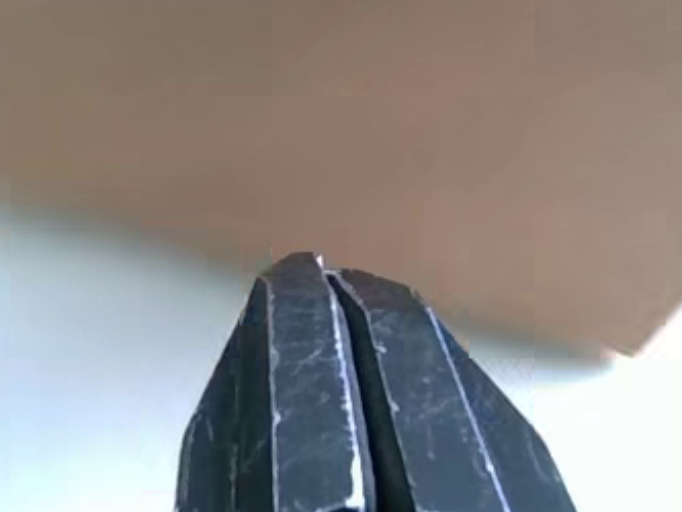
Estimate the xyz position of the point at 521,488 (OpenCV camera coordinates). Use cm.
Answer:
(1.4, 1.8, 6.5)

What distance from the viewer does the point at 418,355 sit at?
0.074 metres

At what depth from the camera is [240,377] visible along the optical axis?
7.0cm

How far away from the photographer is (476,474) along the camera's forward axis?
6.4cm

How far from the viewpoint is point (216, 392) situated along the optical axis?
0.071 metres

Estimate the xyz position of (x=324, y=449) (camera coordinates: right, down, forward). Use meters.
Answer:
(-0.001, 0.015, 0.063)

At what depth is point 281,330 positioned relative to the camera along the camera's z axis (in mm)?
73

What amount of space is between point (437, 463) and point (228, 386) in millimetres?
19

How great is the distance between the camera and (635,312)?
0.170 metres

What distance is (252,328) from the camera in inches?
2.94

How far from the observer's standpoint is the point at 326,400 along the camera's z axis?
0.067 meters

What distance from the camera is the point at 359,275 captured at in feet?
0.285

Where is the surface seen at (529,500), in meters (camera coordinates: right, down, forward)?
(0.014, 0.018, 0.064)
